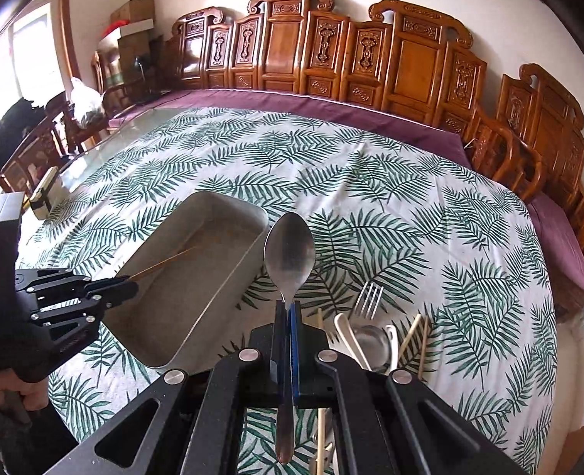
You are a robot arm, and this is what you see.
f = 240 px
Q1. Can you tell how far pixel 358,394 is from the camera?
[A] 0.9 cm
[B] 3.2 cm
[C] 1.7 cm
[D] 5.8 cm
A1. D

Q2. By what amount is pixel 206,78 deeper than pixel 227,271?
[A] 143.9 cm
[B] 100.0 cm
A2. B

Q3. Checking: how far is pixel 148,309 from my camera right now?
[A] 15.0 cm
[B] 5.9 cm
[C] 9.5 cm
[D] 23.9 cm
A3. D

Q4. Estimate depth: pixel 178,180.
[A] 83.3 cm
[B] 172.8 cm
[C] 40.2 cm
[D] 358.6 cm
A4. C

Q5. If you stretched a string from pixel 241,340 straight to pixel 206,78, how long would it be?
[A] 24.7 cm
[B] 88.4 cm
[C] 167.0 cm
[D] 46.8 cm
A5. C

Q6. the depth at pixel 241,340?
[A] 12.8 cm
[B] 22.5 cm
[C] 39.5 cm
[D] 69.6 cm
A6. B

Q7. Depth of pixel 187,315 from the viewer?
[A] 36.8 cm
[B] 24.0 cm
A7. B

